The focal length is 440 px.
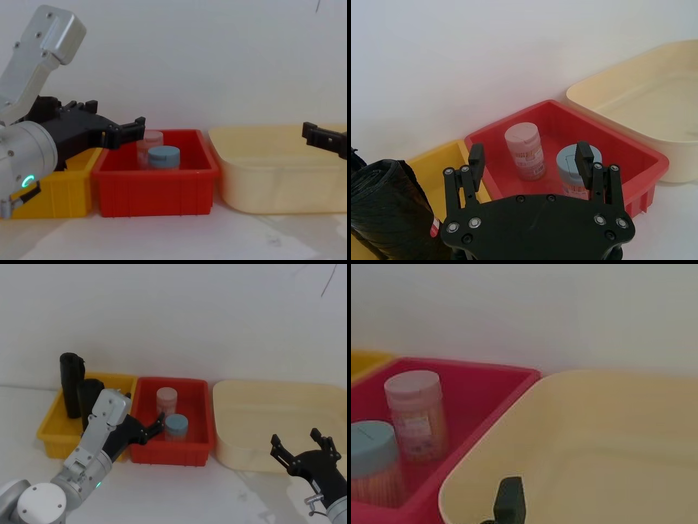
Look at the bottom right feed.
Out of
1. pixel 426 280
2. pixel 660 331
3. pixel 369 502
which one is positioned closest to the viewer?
pixel 369 502

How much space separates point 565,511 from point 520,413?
94 millimetres

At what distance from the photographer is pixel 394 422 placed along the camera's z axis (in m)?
0.433

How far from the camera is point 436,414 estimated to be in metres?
0.434

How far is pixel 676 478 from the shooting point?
0.388m

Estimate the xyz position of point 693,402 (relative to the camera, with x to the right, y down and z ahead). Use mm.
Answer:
(161, 8, 398)

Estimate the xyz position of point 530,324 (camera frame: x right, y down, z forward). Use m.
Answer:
(0.007, -0.073, 0.467)

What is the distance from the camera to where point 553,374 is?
1.427ft

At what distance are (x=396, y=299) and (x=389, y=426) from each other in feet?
0.727

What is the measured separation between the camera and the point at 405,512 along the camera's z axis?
0.903ft

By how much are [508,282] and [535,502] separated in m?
0.224

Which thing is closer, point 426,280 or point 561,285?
point 561,285

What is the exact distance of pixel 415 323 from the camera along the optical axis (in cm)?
52.7

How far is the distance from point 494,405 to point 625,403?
0.149 meters

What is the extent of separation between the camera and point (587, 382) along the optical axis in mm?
442

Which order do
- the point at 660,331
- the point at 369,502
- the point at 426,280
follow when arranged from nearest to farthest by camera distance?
the point at 369,502, the point at 660,331, the point at 426,280

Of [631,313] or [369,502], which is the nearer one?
[369,502]

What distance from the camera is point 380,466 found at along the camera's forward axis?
0.332 metres

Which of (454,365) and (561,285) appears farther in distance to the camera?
(454,365)

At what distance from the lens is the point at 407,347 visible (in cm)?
54.7

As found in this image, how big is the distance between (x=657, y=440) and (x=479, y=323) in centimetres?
23.1

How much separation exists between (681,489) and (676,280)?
192mm

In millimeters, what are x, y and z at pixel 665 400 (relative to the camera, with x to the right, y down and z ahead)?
(139, 6, 414)
